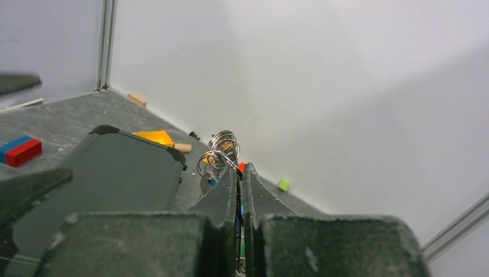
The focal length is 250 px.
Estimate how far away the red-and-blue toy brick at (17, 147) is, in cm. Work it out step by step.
Physical size ≈ 5.2 cm
Opposite edges: (14, 140), (25, 162)
Apparent size = √((25 - 14)² + (162 - 140)²) = 25 px
Depth = focal length × physical size / apparent size = 250 × 5.2 / 25 = 52.0 cm
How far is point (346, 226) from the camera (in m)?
0.033
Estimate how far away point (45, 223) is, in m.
0.344
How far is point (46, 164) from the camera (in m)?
0.543
